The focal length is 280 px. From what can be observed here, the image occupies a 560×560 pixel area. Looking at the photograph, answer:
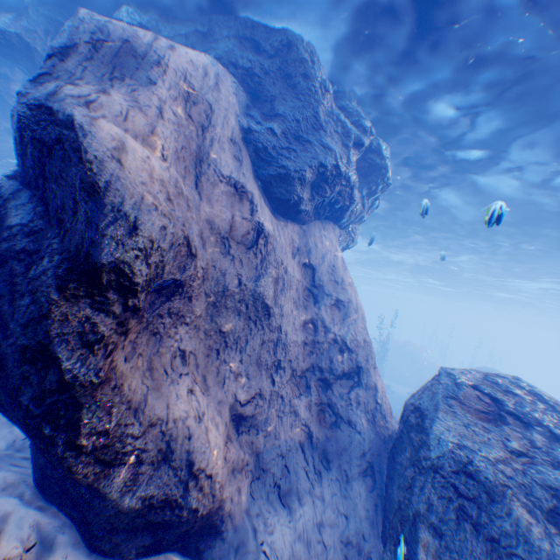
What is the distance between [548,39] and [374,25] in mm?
3608

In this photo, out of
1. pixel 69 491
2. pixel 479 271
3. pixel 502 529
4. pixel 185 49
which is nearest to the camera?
pixel 69 491

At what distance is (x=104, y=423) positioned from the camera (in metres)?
2.79

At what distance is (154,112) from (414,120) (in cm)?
858

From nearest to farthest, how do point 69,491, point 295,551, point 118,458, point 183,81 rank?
1. point 118,458
2. point 69,491
3. point 295,551
4. point 183,81

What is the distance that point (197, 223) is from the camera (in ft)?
14.0

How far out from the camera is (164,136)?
12.7ft

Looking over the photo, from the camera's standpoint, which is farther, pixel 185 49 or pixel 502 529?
pixel 185 49

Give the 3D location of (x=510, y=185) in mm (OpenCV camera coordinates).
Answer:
(9360, -3819, 11367)

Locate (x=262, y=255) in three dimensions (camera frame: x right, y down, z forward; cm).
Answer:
(-37, -49, 573)

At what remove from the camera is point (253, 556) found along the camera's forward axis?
376 centimetres

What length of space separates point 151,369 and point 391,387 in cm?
2841

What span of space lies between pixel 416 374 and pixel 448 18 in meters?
32.5

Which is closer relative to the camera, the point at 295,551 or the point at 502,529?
the point at 502,529

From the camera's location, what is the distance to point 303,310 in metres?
6.83

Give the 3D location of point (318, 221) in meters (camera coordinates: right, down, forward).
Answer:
(1.20, -1.80, 8.64)

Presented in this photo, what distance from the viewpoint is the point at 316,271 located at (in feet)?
25.5

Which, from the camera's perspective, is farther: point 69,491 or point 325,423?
point 325,423

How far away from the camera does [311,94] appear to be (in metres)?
7.22

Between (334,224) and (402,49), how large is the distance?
4.70m

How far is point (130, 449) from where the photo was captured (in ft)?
9.87

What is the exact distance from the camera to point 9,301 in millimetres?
3121

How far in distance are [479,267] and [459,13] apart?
2310 centimetres
